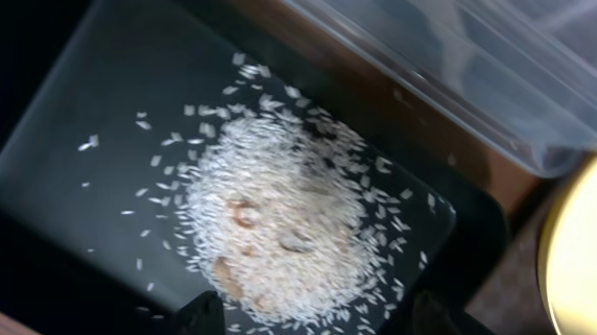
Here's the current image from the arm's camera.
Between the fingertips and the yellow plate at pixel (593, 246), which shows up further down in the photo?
the fingertips
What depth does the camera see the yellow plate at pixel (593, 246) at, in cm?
22.1
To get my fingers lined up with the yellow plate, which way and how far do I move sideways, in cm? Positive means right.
18.3
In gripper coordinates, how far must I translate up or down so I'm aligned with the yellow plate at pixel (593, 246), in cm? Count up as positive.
-6.0
